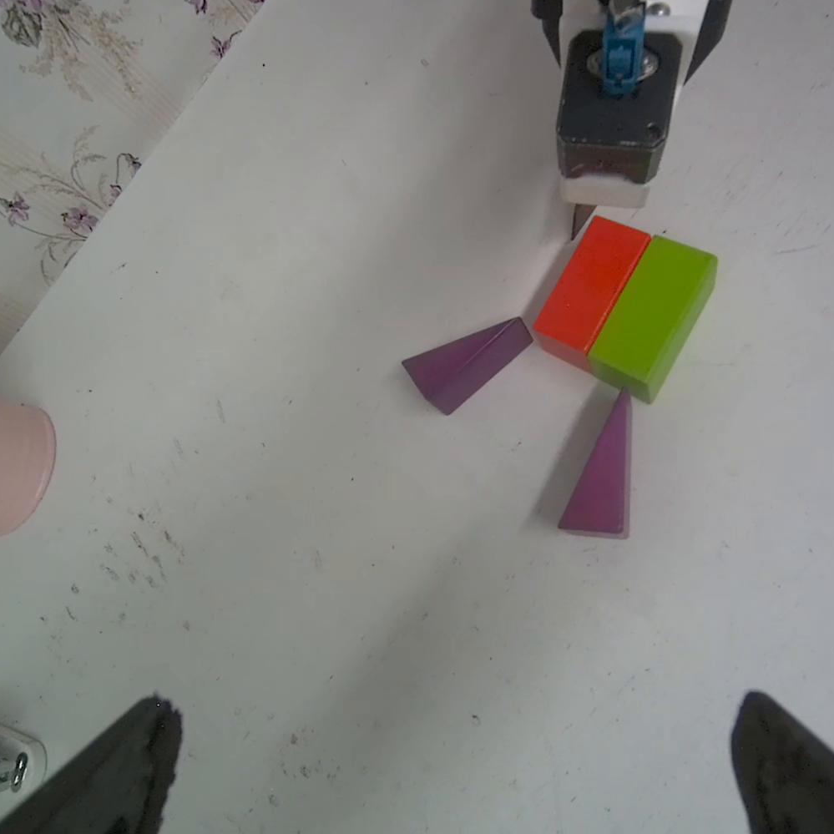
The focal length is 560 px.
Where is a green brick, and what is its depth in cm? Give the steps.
Location: (660, 303)
Endpoints: (619, 297), (689, 334)
Apparent size = √((689 − 619)² + (334 − 297)²) = 79 px
Actual size ≈ 3.3 cm
Distance = focal length × actual size / apparent size = 560 × 3.3 / 79 = 23.4 cm
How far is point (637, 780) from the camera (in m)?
0.22
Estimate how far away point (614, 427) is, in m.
0.23
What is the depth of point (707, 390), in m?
0.25
